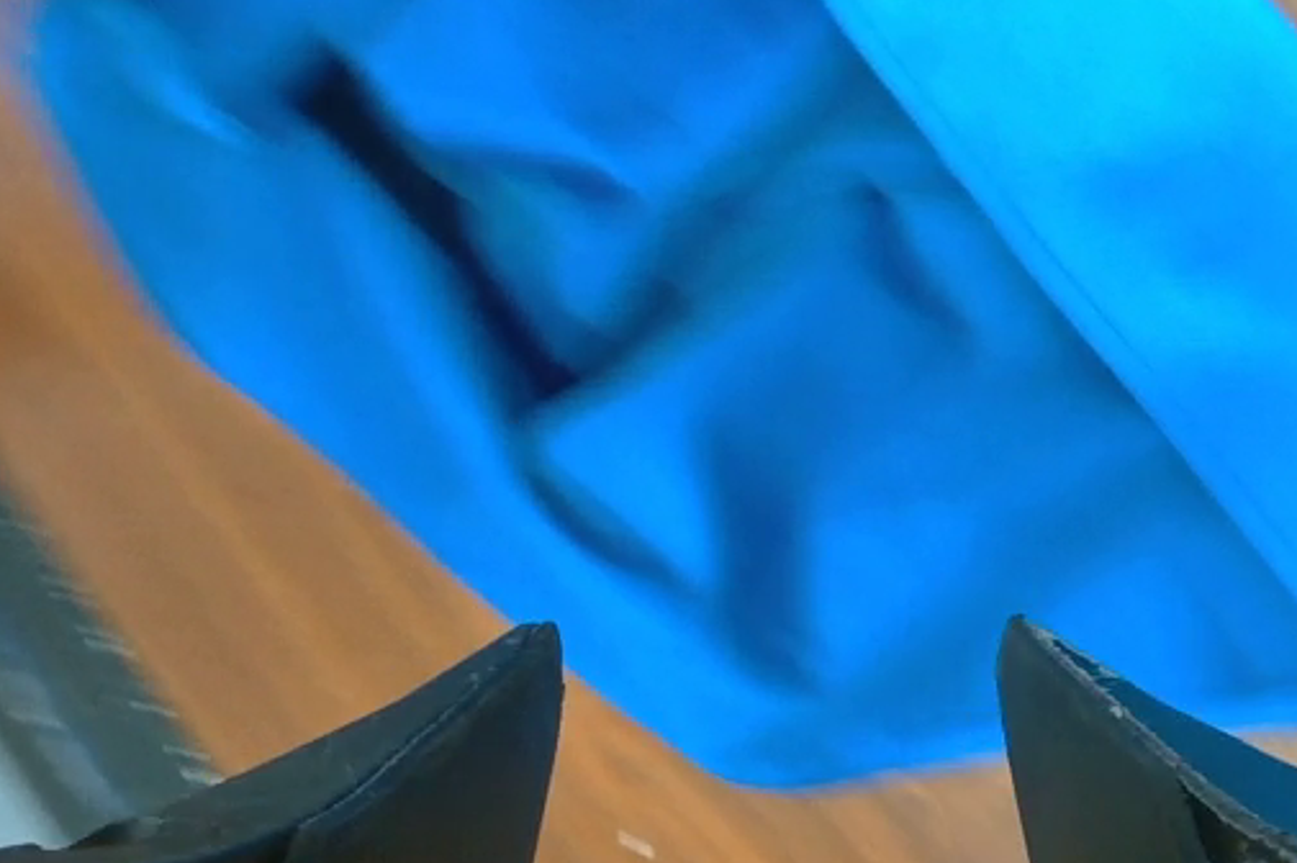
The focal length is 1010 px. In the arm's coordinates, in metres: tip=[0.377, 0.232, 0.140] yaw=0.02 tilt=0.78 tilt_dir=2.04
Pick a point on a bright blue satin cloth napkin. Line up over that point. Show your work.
Bright blue satin cloth napkin: pixel (974, 273)
Going straight down, the gripper lands at: (940, 530)
Error right in the picture ≈ 0.002 m
Error up in the picture ≈ 0.058 m
Picture right, in the arm's axes = (cos(yaw), sin(yaw)) = (cos(0.02), sin(0.02)) = (1.000, 0.020)
Picture up, in the arm's axes = (-sin(yaw), cos(yaw)) = (-0.020, 1.000)
Move = error right × picture right + error up × picture up = 0.002 × (1.000, 0.020) + 0.058 × (-0.020, 1.000) = (0.001, 0.058) m
Target = tip + move = (0.377, 0.232) + (0.001, 0.058) = (0.378, 0.290) m
Length of the move = √(0.001² + 0.058²) = 0.058 m
Lined up before moving (within 0.02 m)? 0.058 ≥ 0.02, so no
